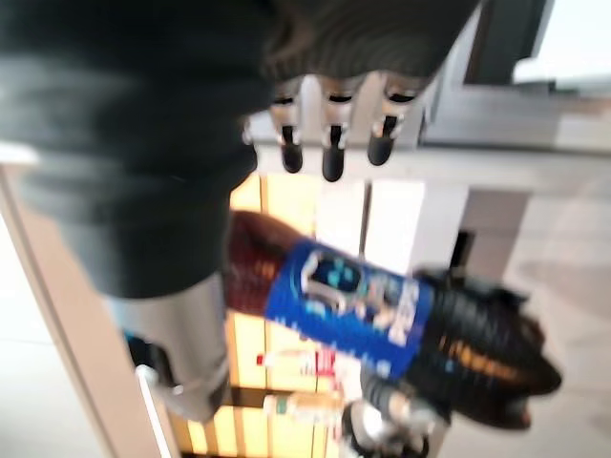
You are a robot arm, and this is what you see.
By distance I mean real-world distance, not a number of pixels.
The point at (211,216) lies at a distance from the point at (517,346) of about 16 centimetres.
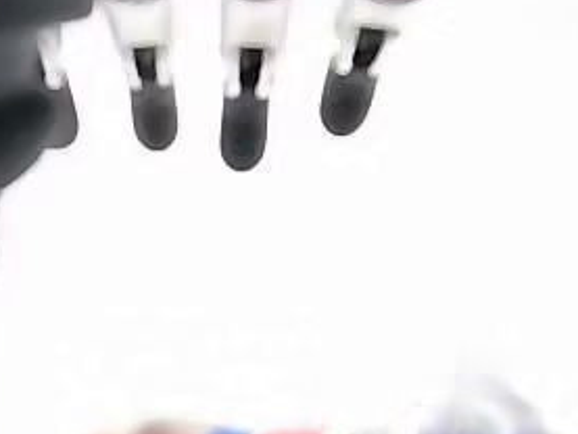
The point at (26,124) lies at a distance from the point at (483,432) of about 9 centimetres.
